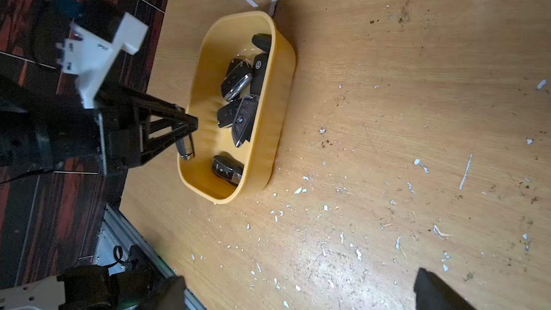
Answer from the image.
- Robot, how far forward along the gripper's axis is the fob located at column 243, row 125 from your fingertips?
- That'd be 277 mm.
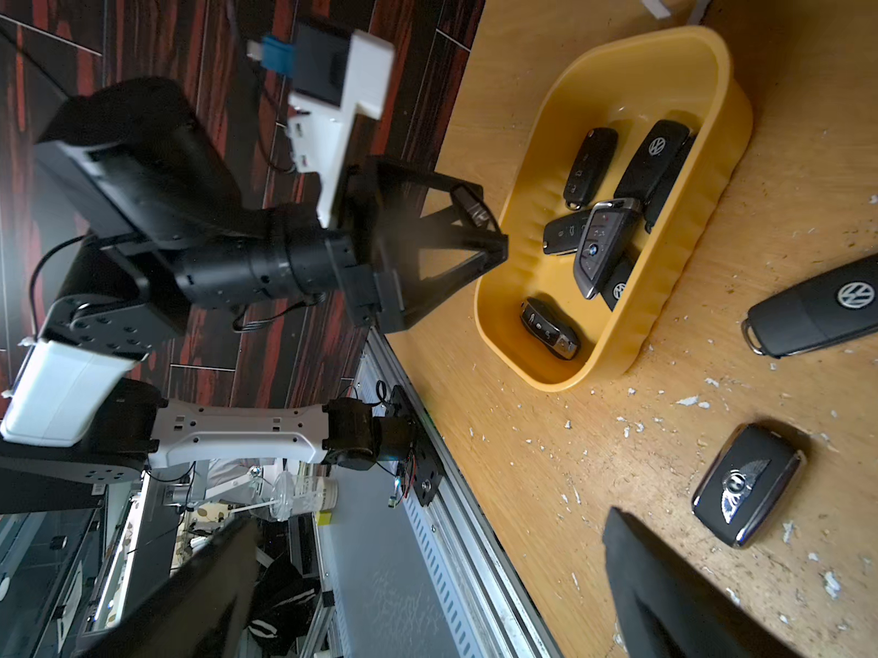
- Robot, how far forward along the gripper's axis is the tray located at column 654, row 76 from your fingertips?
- That'd be 279 mm.
